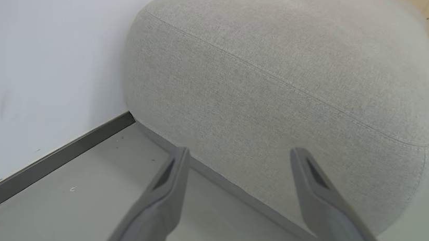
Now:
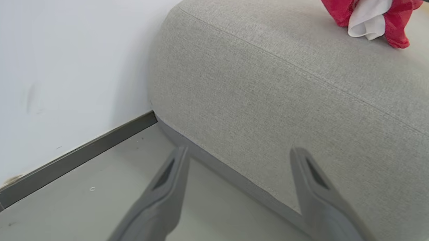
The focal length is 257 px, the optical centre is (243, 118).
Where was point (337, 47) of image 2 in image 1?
[298, 46]
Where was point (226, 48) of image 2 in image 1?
[191, 51]
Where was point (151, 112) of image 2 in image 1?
[128, 113]
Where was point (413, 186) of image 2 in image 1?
[368, 180]
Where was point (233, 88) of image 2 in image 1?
[199, 90]
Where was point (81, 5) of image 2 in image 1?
[46, 13]
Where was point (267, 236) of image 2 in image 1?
[244, 228]
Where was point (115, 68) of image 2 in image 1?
[87, 71]
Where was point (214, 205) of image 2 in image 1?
[193, 200]
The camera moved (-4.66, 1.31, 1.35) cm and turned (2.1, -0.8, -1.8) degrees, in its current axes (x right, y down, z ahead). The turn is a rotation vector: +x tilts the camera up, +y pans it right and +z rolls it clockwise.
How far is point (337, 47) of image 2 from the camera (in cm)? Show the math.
In image 1: (298, 46)
Lens distortion: small
Without the rotation = (298, 46) rotated by (-2.1, 0.8, 1.8) degrees = (303, 58)
Shift in x = 303 - 337 = -34 px
Pixels from centre = 303 - 243 = 60 px
Depth = (focal length * move right - pixels from centre * move ahead) / shift = (257 * (-4.66) - 60 * 1.35) / (-34) = (-1197.62 - 81) / (-34) = -1278.62 / (-34) = 37.6 cm
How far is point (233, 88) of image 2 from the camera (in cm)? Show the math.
In image 1: (199, 90)
Lens distortion: small
Without the rotation = (199, 90) rotated by (-2.1, 0.8, 1.8) degrees = (204, 98)
Shift in x = 204 - 233 = -29 px
Pixels from centre = 204 - 243 = -39 px
Depth = (focal length * move right - pixels from centre * move ahead) / shift = (257 * (-4.66) - (-39) * 1.35) / (-29) = (-1197.62 - (-52.65)) / (-29) = -1144.97 / (-29) = 39.5 cm
